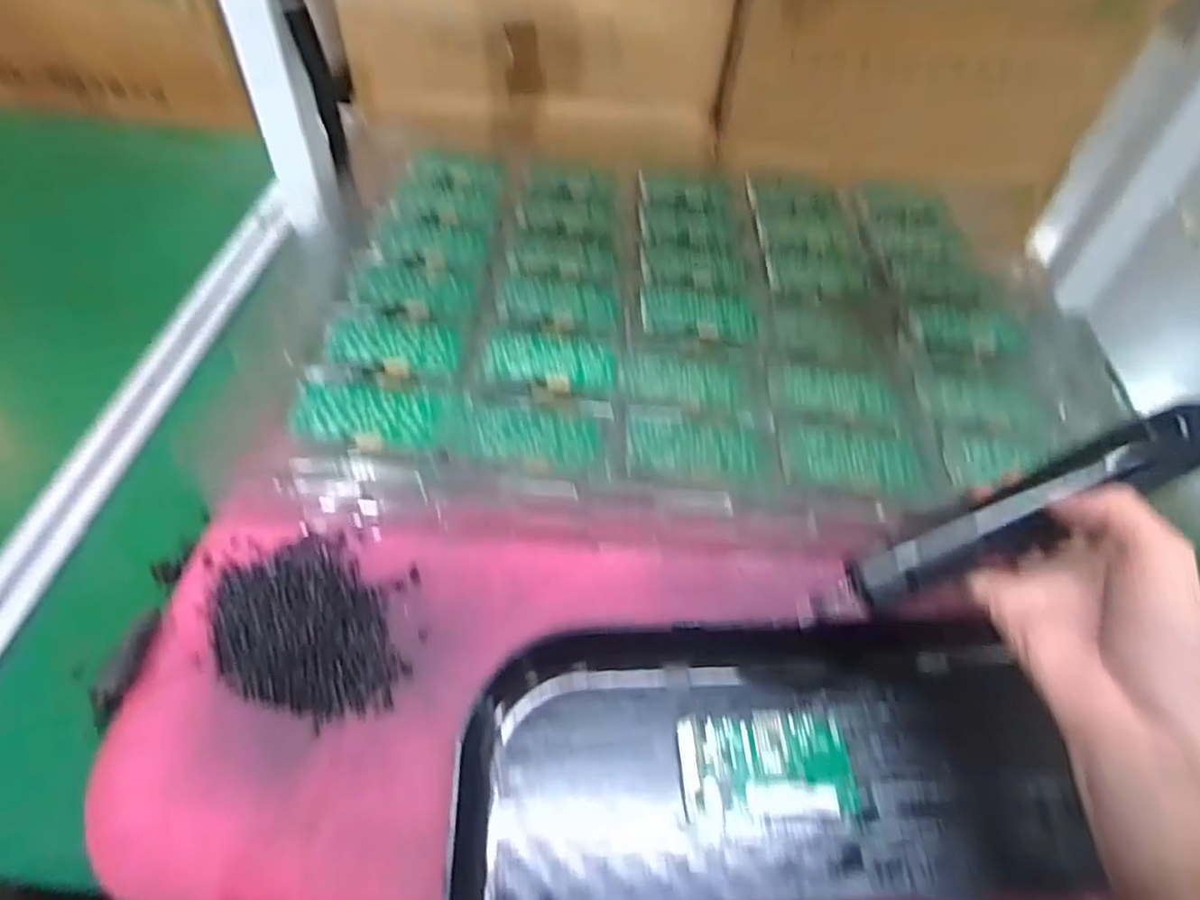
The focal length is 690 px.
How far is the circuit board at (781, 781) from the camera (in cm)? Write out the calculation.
Edges: (680, 778), (856, 779)
Real size ≈ 9.9 cm
Size in the image = sqrt((856 - 680)^2 + (779 - 778)^2) = 176 px
Distance from the camera = focal length * real size / size in the image = 690 * 9.9 / 176 = 38.8 cm
